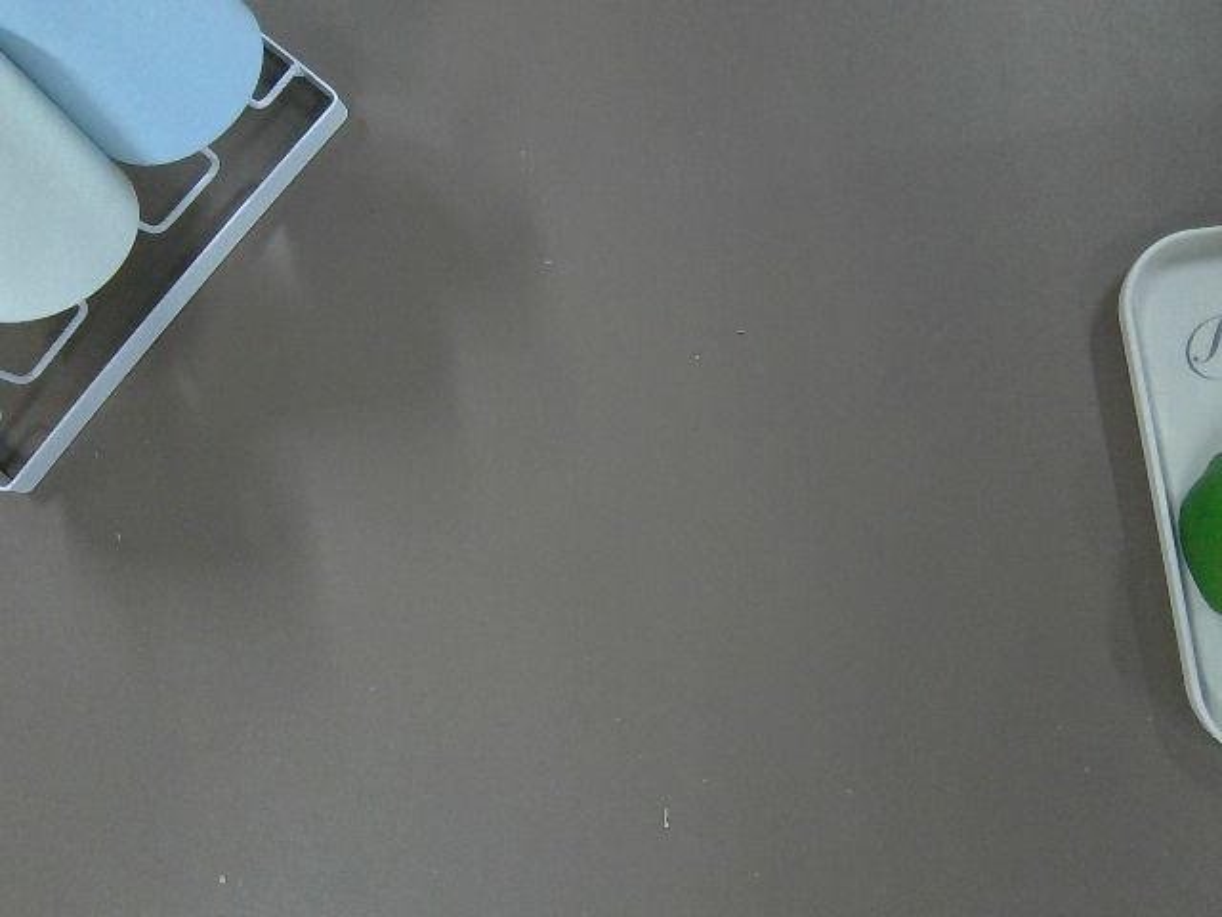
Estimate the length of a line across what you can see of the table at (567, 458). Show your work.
Actual size ≈ 46.4 cm
Edge pixels: (67, 458), (1140, 458)
Size in the image = 1140 − 67 = 1073 px
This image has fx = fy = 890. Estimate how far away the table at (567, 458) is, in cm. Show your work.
Depth = focal length × actual size ÷ size in the image = 890 × 46.4 ÷ 1073 = 38.5 cm
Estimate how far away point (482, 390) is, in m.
0.388
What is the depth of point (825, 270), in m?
0.387
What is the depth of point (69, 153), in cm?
29.6
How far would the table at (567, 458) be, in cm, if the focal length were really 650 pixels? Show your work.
Depth = focal length × actual size ÷ size in the image = 650 × 46.4 ÷ 1073 = 28.1 cm
